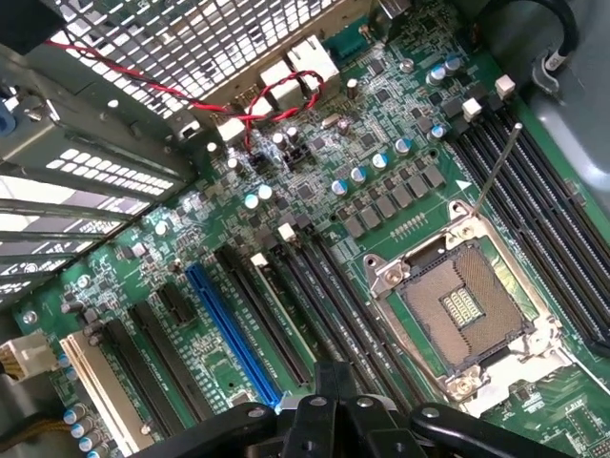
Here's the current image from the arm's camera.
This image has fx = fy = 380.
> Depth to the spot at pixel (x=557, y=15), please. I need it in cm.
15.8 centimeters
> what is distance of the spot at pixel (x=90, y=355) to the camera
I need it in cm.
21.3 centimeters
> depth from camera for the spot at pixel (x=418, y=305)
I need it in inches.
8.1 inches
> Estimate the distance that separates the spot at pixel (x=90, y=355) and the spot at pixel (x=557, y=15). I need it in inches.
11.3 inches
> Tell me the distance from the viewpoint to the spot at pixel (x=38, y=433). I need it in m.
0.209 meters
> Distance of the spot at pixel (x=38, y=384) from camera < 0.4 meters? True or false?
True
